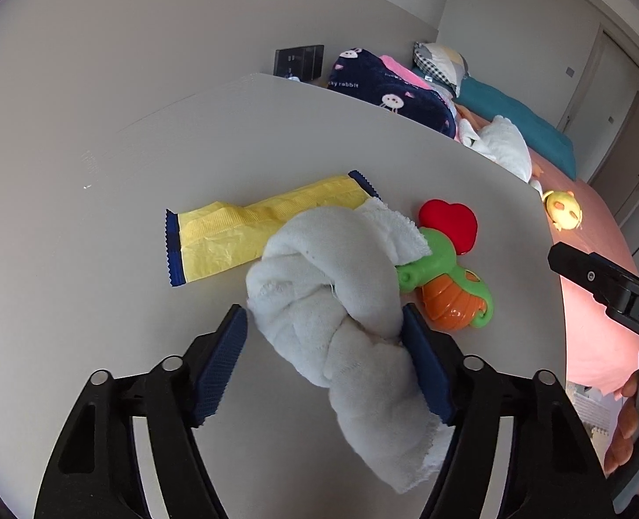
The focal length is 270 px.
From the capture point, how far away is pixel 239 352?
106 mm

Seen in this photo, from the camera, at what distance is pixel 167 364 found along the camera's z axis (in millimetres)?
72

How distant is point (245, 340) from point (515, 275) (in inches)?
8.10

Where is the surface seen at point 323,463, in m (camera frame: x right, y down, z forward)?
(0.001, 0.090, 0.095)

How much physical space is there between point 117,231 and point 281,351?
5.53 inches

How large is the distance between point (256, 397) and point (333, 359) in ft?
0.153

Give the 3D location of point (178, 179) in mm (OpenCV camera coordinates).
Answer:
(-112, -62, 187)

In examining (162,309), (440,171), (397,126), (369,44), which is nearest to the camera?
(162,309)

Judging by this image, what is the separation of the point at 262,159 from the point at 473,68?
112.78 inches

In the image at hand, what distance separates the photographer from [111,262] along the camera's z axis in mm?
134

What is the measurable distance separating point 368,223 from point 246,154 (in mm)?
151

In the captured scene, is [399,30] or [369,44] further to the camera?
[399,30]

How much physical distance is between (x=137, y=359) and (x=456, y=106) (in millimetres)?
1755

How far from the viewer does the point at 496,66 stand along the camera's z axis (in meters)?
1.704

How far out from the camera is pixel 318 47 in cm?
45.8

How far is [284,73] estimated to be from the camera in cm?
42.7

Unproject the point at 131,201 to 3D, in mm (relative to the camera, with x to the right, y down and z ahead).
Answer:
(-142, -42, 166)

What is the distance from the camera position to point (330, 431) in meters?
0.105

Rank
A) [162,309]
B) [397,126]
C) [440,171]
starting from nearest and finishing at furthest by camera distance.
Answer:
1. [162,309]
2. [440,171]
3. [397,126]

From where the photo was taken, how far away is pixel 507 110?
126.1cm

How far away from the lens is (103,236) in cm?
14.4

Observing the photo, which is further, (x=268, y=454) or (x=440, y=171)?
(x=440, y=171)

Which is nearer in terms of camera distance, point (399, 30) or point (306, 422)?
point (306, 422)
